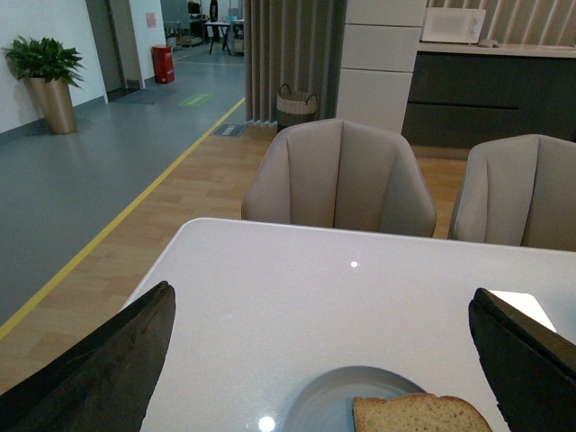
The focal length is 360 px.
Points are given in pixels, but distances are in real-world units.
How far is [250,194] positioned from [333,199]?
0.733 feet

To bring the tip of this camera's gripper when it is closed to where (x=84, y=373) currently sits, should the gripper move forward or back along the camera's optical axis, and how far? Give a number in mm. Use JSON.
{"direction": "back", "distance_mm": 37}

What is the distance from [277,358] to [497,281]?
17.40 inches

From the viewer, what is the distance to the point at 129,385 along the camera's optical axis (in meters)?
0.077

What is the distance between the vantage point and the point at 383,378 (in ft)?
1.462

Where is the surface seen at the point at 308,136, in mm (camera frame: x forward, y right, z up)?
(908, 54, 211)

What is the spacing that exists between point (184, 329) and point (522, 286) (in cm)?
59.8

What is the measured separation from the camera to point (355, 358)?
49.9cm

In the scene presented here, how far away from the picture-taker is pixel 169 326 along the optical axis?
9.7 centimetres

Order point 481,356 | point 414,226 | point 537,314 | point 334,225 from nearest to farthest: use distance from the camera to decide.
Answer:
point 481,356
point 537,314
point 414,226
point 334,225

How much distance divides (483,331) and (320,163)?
854 mm

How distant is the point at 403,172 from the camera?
2.864 feet

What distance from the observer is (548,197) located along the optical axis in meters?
0.836

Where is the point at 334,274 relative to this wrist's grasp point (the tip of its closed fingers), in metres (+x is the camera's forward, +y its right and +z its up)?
(0.566, 0.079, -0.081)

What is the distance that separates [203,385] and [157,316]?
16.80 inches

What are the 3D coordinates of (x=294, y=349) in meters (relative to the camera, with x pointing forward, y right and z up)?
(0.512, 0.011, -0.186)

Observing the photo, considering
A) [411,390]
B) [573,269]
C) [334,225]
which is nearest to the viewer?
[411,390]

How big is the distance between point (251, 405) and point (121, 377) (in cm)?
41.3

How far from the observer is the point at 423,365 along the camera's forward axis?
1.605ft

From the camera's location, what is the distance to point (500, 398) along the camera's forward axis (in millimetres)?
88

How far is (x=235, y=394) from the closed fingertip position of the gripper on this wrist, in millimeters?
407

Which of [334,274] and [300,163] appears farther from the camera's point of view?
[300,163]

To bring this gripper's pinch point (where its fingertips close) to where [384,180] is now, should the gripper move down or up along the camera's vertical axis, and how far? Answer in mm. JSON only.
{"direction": "up", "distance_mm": 121}

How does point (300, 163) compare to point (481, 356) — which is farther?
point (300, 163)

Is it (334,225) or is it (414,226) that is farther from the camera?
(334,225)

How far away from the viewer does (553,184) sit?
82.9 cm

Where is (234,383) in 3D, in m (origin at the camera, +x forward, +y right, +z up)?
(0.463, -0.068, -0.213)
